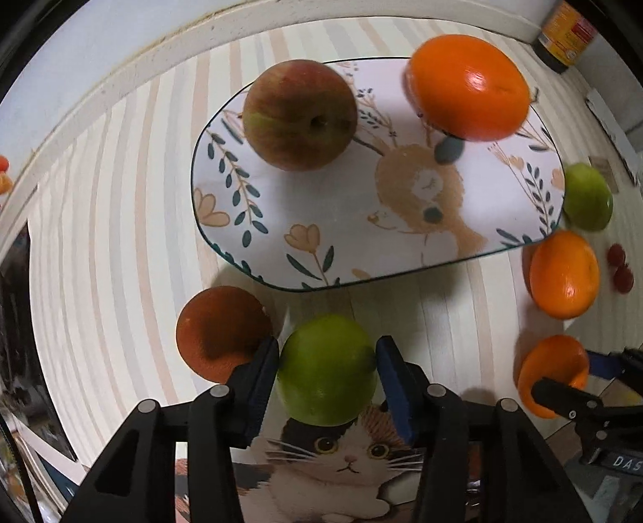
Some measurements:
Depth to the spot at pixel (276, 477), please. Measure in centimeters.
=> 14.0 centimeters
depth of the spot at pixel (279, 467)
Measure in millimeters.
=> 141 millimeters
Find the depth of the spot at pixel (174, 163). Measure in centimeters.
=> 17.1 centimeters
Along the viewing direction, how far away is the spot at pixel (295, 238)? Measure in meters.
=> 0.147 meters
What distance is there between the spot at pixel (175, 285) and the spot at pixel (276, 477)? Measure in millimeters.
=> 165 millimeters
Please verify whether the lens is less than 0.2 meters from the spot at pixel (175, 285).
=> yes
